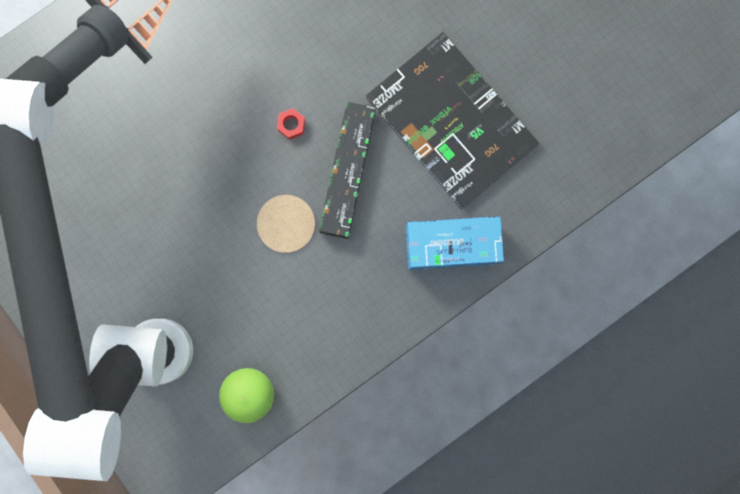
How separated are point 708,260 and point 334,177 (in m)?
1.152

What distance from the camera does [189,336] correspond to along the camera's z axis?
1.275 meters

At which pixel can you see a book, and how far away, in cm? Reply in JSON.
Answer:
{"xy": [452, 120], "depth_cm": 130.1}

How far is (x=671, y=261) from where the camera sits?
6.979ft

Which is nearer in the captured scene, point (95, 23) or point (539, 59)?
point (95, 23)

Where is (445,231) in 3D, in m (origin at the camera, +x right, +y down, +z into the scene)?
(0.108, -0.021, 1.231)

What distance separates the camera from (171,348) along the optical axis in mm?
1228

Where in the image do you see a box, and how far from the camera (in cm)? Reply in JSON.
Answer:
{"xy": [347, 170], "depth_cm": 127.3}

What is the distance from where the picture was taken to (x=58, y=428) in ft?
2.929

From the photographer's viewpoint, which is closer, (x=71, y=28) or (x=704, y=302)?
(x=71, y=28)

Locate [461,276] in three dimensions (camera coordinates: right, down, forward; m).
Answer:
(0.137, 0.045, 1.295)

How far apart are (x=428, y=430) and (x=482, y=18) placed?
1100 mm

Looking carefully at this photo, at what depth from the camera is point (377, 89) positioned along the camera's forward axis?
130.5cm

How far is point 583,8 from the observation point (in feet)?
4.370

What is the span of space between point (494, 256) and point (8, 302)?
0.724m

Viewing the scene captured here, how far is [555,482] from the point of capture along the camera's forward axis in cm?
127.2

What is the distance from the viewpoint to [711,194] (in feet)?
7.028

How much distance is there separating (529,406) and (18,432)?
1.100 metres
